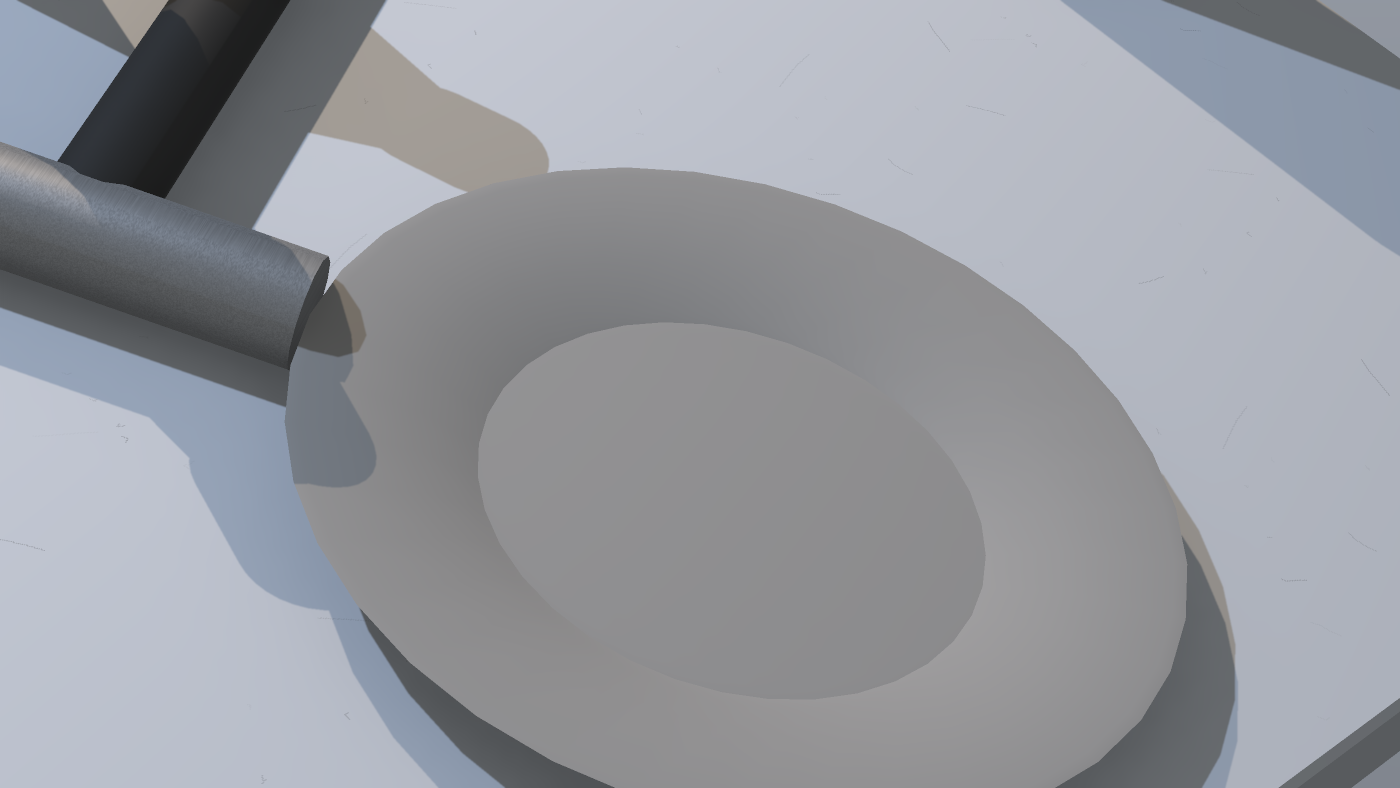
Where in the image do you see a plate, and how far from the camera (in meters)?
(733, 491), 0.690 meters

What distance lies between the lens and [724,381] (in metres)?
0.72

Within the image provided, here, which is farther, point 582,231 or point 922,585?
point 582,231

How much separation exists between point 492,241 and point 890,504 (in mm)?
112

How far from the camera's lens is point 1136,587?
26.98 inches

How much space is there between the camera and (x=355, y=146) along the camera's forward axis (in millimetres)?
753

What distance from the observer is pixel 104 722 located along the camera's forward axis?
23.72 inches

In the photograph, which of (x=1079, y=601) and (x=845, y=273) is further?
(x=845, y=273)

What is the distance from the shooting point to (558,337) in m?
0.71

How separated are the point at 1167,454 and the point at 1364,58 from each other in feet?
0.68

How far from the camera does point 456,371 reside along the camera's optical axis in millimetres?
690

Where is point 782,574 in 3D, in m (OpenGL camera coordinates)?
(0.018, -0.040, -0.674)

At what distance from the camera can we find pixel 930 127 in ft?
2.69

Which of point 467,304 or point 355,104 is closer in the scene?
point 467,304

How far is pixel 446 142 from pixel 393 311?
3.27 inches

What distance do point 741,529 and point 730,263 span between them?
0.277ft

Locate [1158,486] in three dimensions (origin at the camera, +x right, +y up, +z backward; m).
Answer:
(0.106, -0.021, -0.710)

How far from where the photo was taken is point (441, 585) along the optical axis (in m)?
0.64
